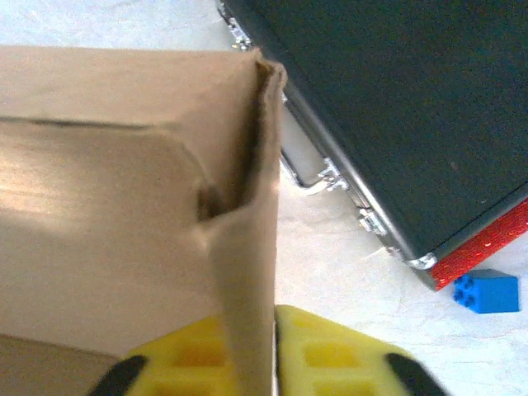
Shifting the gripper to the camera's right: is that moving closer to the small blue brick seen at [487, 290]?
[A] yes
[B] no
[A] yes
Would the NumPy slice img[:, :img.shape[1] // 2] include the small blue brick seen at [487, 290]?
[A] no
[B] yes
[A] no
